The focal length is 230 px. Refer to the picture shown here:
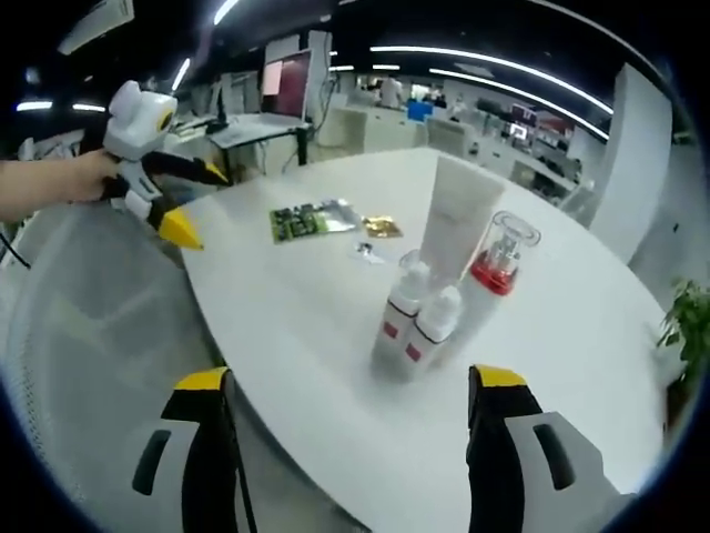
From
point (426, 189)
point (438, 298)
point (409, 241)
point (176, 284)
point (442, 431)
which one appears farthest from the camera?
point (426, 189)

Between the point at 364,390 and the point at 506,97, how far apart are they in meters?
5.518

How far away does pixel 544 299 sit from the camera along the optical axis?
312mm

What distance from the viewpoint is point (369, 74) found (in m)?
3.960

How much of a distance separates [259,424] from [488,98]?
5.678m

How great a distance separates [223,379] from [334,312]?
194mm

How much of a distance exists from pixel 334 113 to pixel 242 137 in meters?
2.984

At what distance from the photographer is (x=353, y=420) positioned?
18.6cm

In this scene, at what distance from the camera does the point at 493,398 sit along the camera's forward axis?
0.233 feet

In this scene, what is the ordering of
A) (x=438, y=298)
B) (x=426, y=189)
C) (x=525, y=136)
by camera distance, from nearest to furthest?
(x=438, y=298) → (x=426, y=189) → (x=525, y=136)

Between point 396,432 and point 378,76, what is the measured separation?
5.881 meters

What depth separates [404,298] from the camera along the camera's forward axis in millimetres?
177

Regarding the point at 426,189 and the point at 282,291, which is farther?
the point at 426,189

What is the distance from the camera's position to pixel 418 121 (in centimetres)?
228.3

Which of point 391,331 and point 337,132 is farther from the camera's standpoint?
point 337,132

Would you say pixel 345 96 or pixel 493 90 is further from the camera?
pixel 493 90

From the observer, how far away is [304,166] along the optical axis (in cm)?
67.7

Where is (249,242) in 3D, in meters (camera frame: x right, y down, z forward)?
(-0.172, -0.043, 0.373)

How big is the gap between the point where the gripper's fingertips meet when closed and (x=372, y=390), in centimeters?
10.6

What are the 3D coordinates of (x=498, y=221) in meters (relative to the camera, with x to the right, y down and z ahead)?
(0.106, -0.033, 0.142)

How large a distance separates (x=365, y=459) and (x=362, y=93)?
4.878 m

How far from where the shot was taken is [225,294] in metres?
0.287

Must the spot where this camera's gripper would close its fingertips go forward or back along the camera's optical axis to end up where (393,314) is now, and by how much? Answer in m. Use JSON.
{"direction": "forward", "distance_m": 0.064}

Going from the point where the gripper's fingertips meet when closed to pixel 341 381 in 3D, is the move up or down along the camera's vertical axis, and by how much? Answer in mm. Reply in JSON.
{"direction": "down", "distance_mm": 58}

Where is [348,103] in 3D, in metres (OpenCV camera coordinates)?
(-0.027, -2.700, 3.207)

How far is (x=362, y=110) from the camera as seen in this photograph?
2.676 m

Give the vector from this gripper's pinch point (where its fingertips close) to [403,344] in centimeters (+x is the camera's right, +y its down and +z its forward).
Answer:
(3.5, 1.2, 6.9)
